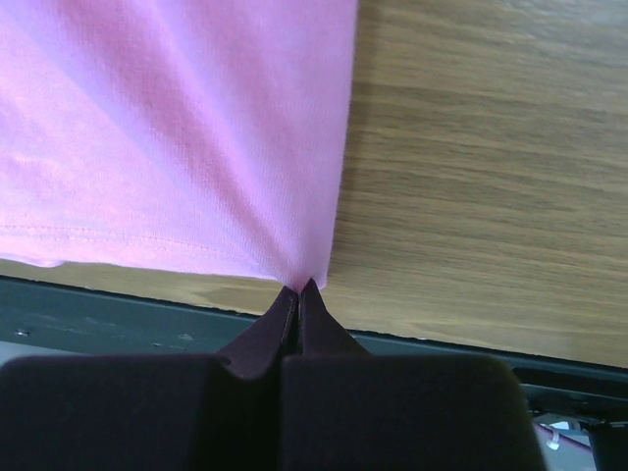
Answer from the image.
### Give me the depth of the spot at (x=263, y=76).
8.4 cm

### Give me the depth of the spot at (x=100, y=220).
13.8 cm

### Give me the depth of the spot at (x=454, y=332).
18.7 cm

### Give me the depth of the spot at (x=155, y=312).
21.9 cm

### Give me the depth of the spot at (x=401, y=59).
7.8 cm

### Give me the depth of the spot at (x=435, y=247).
13.0 cm

